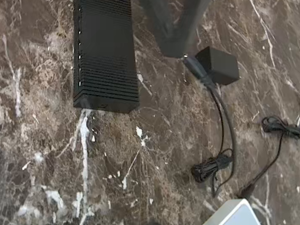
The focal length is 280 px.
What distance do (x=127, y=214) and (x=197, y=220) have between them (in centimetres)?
8.7

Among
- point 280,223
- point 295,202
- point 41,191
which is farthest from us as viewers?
point 295,202

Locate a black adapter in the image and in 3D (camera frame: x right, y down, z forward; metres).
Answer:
(219, 65), at (0.086, -0.060, 0.399)

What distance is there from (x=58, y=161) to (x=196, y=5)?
17.8 centimetres

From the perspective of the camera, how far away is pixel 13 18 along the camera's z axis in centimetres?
27.4

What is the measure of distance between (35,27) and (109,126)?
0.428ft

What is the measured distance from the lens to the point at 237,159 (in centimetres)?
40.4

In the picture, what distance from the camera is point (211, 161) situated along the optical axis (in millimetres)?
368

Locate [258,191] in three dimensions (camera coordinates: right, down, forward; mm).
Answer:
(128, 90, 408)

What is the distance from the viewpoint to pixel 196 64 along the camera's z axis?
1.351 ft

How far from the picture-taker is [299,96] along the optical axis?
530mm

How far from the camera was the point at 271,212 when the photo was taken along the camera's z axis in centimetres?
41.0

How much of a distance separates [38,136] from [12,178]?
1.66 inches

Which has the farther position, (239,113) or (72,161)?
(239,113)

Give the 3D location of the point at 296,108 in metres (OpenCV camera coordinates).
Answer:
(0.222, -0.011, 0.513)

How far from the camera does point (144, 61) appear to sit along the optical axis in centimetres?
36.2

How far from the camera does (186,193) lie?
13.51 inches

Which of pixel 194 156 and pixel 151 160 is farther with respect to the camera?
pixel 194 156
